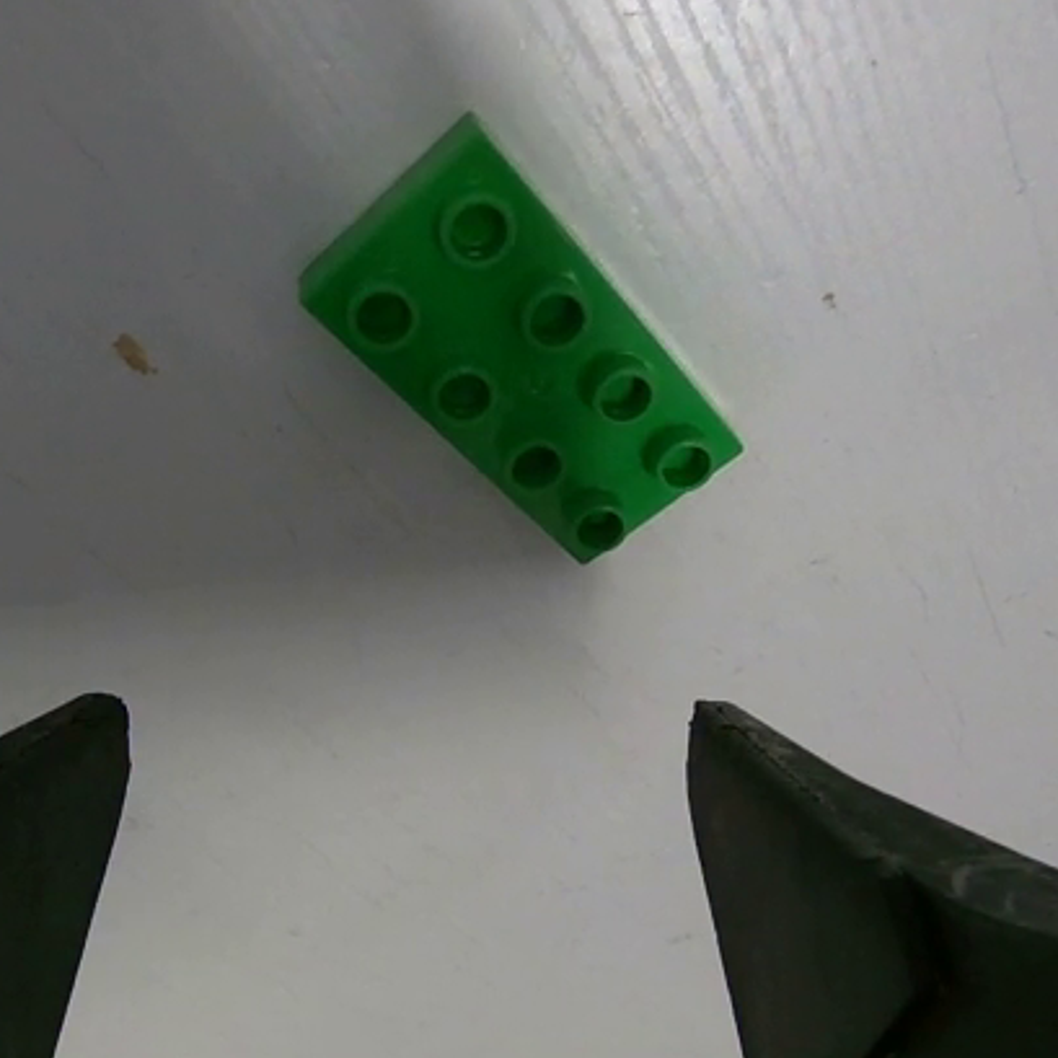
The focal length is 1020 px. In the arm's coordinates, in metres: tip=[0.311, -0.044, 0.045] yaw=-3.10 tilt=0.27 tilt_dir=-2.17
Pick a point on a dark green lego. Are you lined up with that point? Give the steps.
Dark green lego: at (518, 337)
Going straight down, the gripper lands at: (377, 583)
Error right in the picture: about 0.020 m
Error up in the picture: about 0.048 m
Picture right, in the arm's axes = (cos(yaw), sin(yaw)) = (cos(-3.10), sin(-3.10)) = (-0.999, -0.042)
Picture up, in the arm's axes = (-sin(yaw), cos(yaw)) = (0.042, -0.999)
Move = error right * picture right + error up * picture up = 0.020 * (-0.999, -0.042) + 0.048 * (0.042, -0.999) = (-0.018, -0.049) m
New position = tip + move = (0.311, -0.044) + (-0.018, -0.049) = (0.293, -0.093) m
Distance to move = sqrt((-0.018)^2 + (-0.049)^2) = 0.052 m
Lined up (within 0.02 m)? 0.052 >= 0.02, so no
